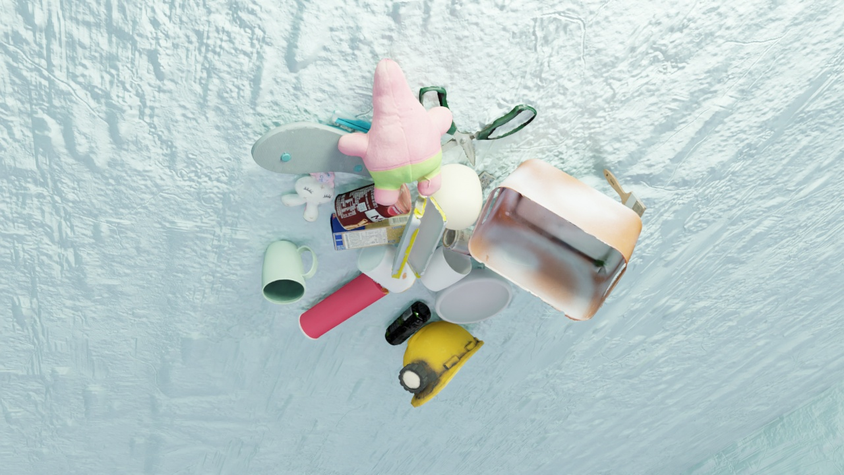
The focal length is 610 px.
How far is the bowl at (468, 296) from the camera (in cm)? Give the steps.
Opposite edges: (441, 319), (503, 278)
Real span ≈ 16.9 cm
Apparent span = √((503 - 441)² + (319 - 278)²) = 74 px
Depth = focal length · real span / apparent span = 610 · 16.9 / 74 = 139.3 cm
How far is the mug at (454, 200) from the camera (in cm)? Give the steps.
Opposite edges: (457, 163), (457, 230)
Real span ≈ 12.0 cm
Apparent span = 230 - 163 = 67 px
Depth = focal length · real span / apparent span = 610 · 12.0 / 67 = 109.3 cm
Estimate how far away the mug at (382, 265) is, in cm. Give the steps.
Opposite edges: (369, 247), (400, 292)
Real span ≈ 11.2 cm
Apparent span = √((400 - 369)² + (292 - 247)²) = 55 px
Depth = focal length · real span / apparent span = 610 · 11.2 / 55 = 124.2 cm
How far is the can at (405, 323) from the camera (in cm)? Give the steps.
Opposite edges: (387, 342), (427, 306)
Real span ≈ 13.0 cm
Apparent span = √((427 - 387)² + (342 - 306)²) = 54 px
Depth = focal length · real span / apparent span = 610 · 13.0 / 54 = 146.9 cm
